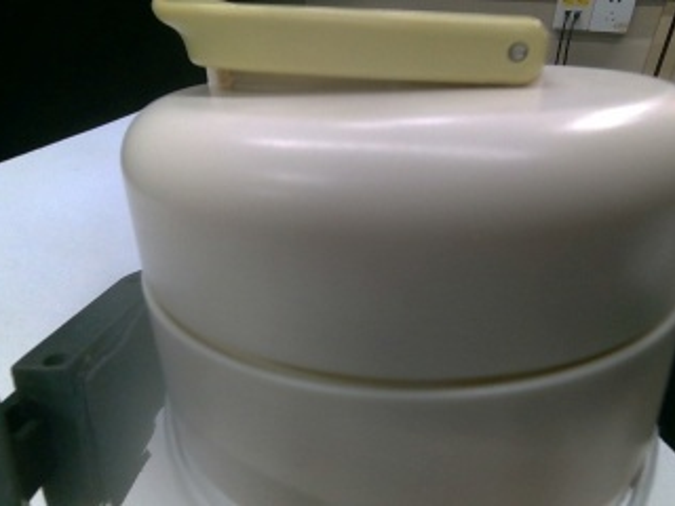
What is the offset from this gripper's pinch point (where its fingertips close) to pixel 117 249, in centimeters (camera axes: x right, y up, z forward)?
(-14.0, 0.8, 15.7)

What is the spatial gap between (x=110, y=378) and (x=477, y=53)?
2.53 inches

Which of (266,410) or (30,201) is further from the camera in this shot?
(30,201)

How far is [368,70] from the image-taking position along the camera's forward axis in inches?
2.05

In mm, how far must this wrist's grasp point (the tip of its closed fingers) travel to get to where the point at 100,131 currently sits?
412

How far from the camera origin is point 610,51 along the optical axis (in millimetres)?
1131

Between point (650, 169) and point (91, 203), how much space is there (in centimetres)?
33.8

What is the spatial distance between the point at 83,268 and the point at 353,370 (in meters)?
0.25

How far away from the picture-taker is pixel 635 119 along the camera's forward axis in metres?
0.05

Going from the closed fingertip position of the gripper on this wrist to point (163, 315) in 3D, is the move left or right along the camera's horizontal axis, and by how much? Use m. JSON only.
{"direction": "left", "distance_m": 0.035}

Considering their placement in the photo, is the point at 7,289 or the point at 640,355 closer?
the point at 640,355

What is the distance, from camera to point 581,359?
51 mm

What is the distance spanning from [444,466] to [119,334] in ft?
0.16

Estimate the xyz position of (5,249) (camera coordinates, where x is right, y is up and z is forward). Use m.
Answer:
(-0.197, 0.002, 0.275)

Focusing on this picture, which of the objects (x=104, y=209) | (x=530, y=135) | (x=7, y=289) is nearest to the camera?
(x=530, y=135)

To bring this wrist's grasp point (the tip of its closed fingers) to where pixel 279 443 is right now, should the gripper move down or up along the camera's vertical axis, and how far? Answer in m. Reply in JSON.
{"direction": "down", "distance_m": 0.017}

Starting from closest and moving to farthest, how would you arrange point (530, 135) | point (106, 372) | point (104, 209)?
point (530, 135) < point (106, 372) < point (104, 209)

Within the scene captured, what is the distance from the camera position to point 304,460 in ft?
0.19

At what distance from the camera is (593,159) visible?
43 mm

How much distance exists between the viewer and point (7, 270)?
0.26 meters

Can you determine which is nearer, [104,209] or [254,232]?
[254,232]

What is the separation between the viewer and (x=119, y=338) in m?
0.07

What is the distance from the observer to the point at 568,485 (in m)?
0.06

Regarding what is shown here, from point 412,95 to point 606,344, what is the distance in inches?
1.41

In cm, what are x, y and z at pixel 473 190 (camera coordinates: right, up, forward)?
(1.3, 0.6, 4.2)

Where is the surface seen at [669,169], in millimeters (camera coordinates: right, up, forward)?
(34, 9, 46)
